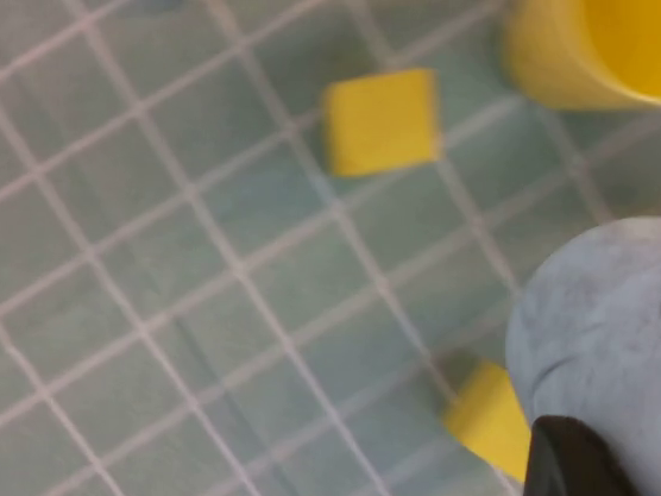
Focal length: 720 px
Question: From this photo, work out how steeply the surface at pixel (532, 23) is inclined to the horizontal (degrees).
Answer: 85

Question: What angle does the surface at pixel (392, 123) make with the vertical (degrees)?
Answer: 87

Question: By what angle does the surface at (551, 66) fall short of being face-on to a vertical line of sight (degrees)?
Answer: 84

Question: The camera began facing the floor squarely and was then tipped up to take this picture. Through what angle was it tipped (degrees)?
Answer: 6

